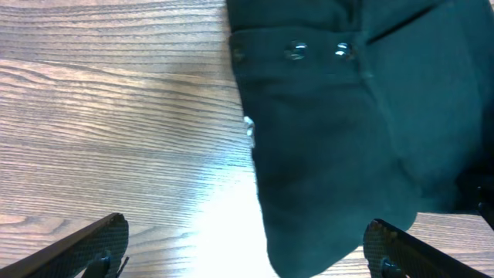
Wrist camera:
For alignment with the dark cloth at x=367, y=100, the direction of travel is right.
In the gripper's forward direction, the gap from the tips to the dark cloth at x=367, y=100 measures 14 cm.
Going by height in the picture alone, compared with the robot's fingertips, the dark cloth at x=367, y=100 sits higher.
